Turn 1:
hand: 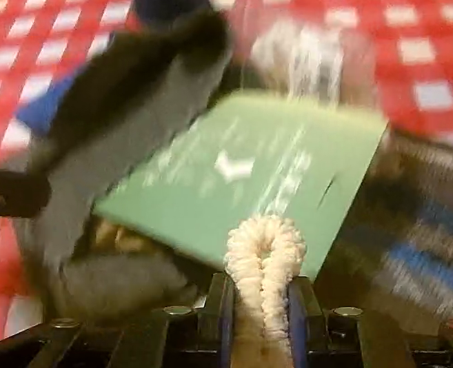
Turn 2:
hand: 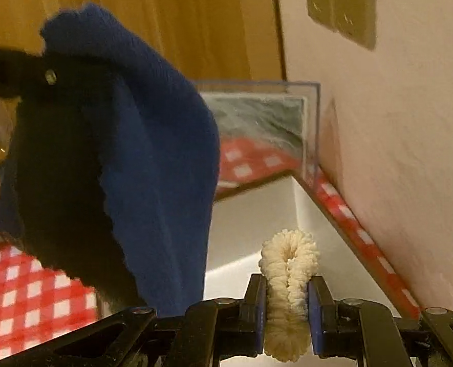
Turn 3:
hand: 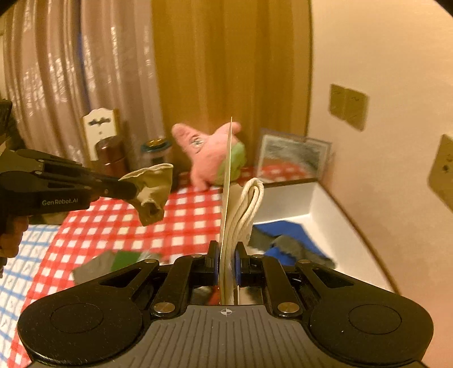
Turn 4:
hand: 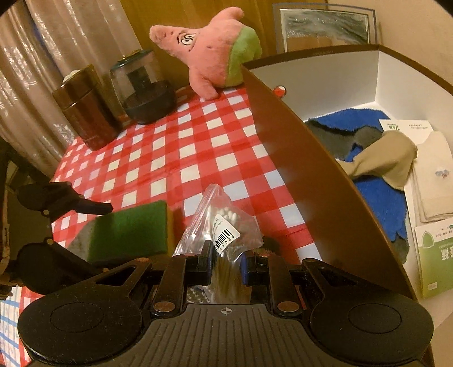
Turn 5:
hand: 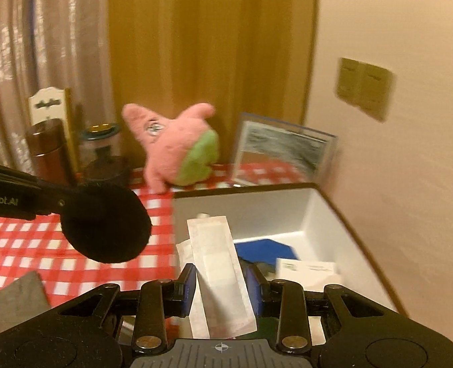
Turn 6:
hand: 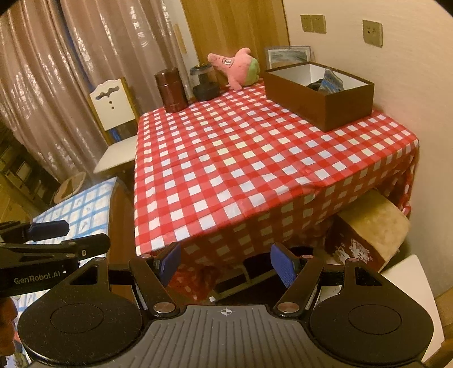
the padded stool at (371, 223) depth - 20.6 inches
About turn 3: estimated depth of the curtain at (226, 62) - 21.9 inches
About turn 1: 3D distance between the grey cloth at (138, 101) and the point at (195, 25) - 2.4 inches
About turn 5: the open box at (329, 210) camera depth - 14.6 inches
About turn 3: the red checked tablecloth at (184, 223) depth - 21.6 inches
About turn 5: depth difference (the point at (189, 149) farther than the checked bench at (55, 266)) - 6.3 inches
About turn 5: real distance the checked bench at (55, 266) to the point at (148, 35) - 20.9 inches
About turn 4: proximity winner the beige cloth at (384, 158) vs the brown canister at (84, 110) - the beige cloth
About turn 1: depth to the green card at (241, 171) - 9.7 inches
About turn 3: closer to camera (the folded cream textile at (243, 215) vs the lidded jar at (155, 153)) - the folded cream textile
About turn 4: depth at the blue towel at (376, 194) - 7.0 inches
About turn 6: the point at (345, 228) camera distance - 22.4 inches
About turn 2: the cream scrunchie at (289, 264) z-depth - 5.3 inches
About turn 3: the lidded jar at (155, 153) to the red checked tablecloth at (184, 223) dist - 8.9 inches
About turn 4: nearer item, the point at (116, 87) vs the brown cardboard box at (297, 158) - the brown cardboard box at (297, 158)
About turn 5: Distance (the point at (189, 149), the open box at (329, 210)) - 12.2 inches
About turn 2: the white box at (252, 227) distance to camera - 18.1 inches
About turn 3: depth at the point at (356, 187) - 17.6 inches
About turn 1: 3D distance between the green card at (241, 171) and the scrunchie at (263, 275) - 4.6 inches
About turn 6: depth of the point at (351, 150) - 18.2 inches
